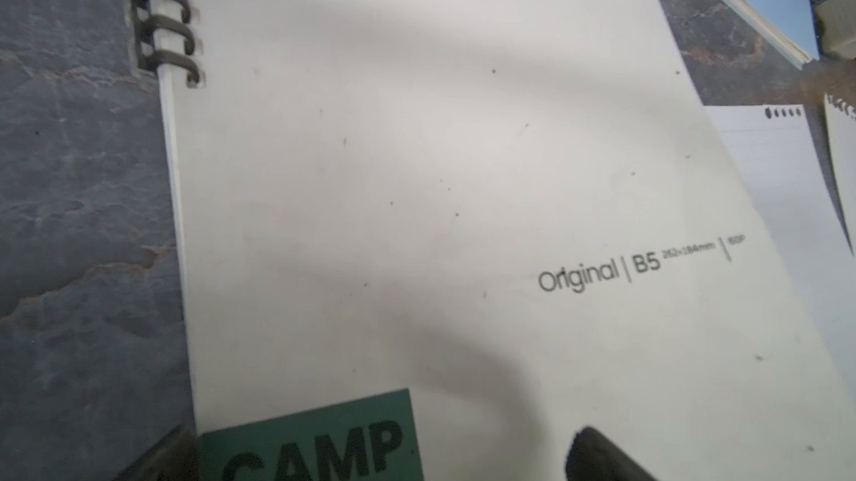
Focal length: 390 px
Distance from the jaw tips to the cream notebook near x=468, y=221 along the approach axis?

5.3 centimeters

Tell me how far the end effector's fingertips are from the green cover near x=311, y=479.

2.7 centimeters

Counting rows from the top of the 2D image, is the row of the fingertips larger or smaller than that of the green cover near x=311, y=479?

smaller

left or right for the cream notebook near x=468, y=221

right

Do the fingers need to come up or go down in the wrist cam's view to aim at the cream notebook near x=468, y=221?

up

